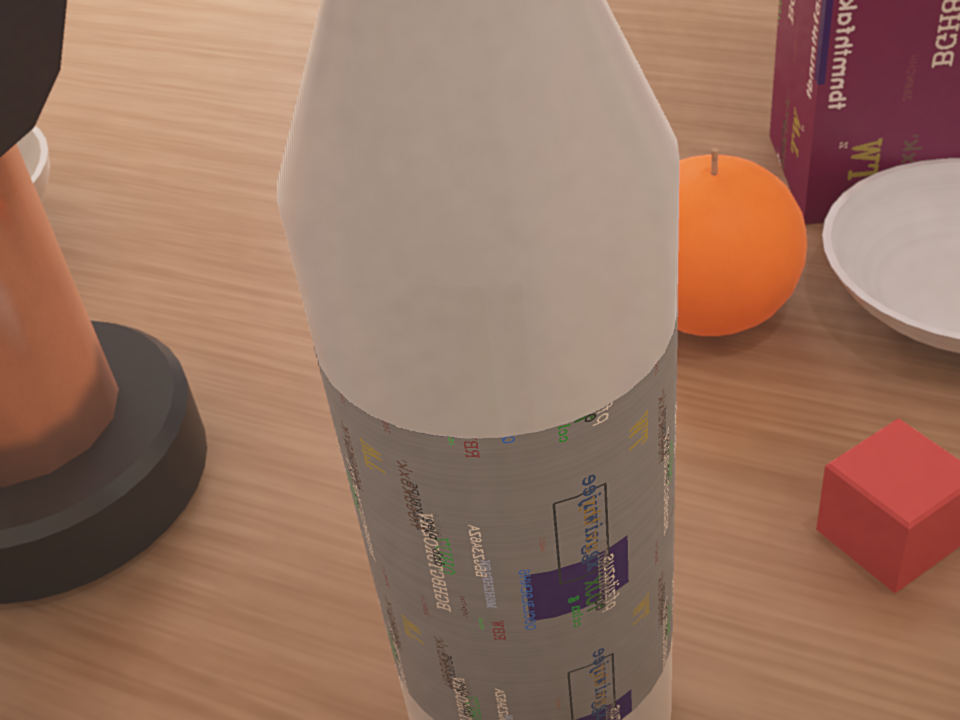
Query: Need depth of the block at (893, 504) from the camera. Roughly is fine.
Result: 0.35 meters
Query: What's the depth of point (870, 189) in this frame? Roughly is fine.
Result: 0.48 meters
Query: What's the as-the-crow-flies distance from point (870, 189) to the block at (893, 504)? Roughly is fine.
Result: 0.18 meters
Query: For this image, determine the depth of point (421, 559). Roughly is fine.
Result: 0.25 meters
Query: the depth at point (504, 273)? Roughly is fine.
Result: 0.19 meters
